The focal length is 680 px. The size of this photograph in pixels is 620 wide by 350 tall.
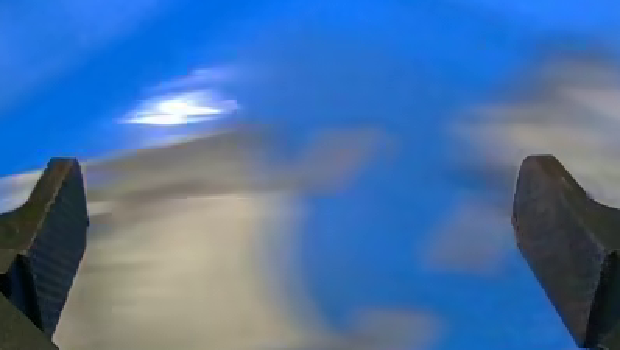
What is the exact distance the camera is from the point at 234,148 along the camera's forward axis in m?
0.312

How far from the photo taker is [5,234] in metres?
0.122

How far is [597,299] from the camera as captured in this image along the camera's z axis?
12.8cm

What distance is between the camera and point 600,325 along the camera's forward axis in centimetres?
13.0

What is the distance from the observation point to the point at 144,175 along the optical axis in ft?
0.995

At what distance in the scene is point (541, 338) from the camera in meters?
0.249

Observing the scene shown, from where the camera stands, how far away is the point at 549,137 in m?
0.310
